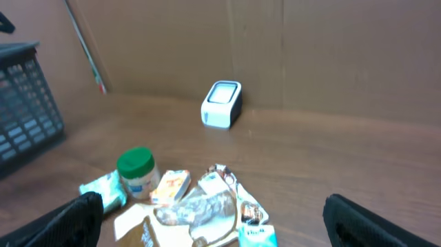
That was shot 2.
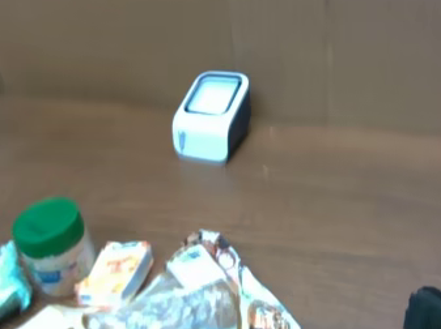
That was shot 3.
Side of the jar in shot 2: left.
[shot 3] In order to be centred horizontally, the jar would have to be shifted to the right.
